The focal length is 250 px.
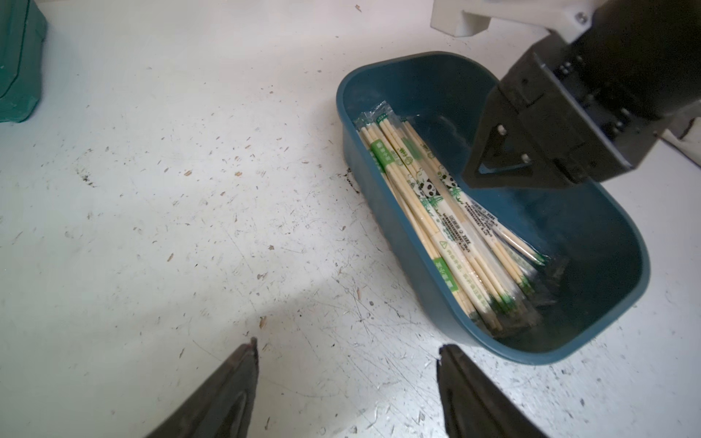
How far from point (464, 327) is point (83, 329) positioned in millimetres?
251

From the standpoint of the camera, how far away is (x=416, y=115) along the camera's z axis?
0.976 ft

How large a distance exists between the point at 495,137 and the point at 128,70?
1.276ft

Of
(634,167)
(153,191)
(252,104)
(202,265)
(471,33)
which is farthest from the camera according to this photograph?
(252,104)

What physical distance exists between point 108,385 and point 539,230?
36.4 cm

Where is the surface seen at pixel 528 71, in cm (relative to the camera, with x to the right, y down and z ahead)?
(8.3, -6.3, 11.3)

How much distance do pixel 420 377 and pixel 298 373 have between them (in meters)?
0.088

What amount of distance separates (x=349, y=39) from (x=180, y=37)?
22.5cm

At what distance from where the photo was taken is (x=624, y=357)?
7.90 inches

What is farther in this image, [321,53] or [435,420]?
[321,53]

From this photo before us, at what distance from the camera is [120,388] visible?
15.8 cm

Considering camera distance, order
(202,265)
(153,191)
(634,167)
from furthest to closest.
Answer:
(153,191) > (202,265) > (634,167)

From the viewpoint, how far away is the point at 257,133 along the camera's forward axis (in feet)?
0.858

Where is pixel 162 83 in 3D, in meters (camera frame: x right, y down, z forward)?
(-0.214, -0.142, 0.279)

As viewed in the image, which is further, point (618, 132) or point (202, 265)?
point (202, 265)

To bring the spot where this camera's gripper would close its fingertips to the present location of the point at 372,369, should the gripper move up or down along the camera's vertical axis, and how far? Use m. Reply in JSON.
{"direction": "down", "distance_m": 0.053}

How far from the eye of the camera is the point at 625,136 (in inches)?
4.19

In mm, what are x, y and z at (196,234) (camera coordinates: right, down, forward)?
(-129, 14, 208)

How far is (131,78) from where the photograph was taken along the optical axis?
278 millimetres

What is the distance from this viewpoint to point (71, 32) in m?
0.300

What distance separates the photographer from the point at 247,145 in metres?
0.253

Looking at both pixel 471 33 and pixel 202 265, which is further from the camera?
pixel 202 265

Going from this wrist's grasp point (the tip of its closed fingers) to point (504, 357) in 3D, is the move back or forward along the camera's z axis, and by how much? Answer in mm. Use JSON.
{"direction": "forward", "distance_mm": 36}

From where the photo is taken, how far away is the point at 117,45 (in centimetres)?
30.0

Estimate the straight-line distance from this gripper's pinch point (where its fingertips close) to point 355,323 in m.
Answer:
0.098

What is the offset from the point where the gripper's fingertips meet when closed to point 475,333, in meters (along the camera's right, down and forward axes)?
(0.068, 0.009, 0.038)

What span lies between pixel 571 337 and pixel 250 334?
8.04 inches
